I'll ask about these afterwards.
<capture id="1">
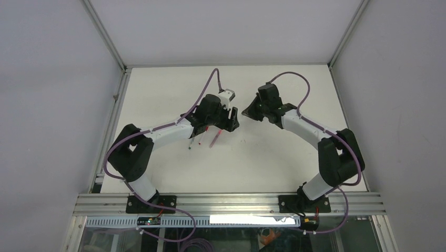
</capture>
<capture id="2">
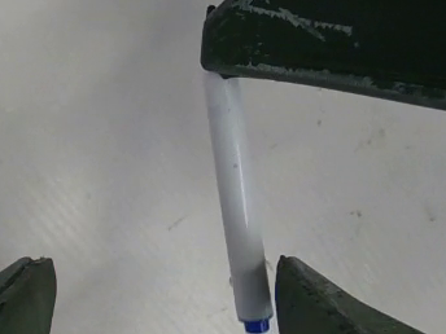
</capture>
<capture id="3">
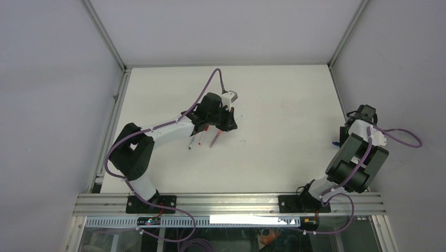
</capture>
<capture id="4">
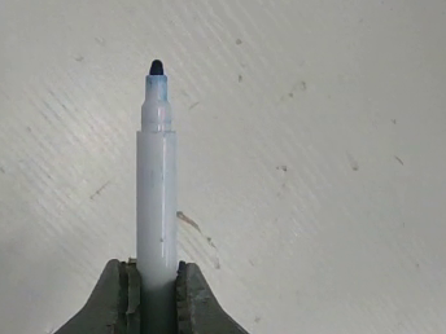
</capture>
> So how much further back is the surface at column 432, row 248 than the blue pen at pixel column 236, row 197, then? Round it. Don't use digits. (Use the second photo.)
fourteen centimetres
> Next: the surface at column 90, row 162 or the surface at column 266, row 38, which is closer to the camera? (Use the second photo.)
the surface at column 266, row 38
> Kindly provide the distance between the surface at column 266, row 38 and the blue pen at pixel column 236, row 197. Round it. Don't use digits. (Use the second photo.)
four centimetres
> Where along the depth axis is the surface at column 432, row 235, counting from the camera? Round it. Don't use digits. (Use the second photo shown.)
twenty-nine centimetres
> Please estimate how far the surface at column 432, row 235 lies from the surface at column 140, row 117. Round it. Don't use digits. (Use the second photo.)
sixteen centimetres
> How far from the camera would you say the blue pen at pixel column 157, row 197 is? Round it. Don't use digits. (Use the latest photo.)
thirteen centimetres
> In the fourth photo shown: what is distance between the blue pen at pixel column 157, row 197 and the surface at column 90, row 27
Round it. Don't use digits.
thirteen centimetres
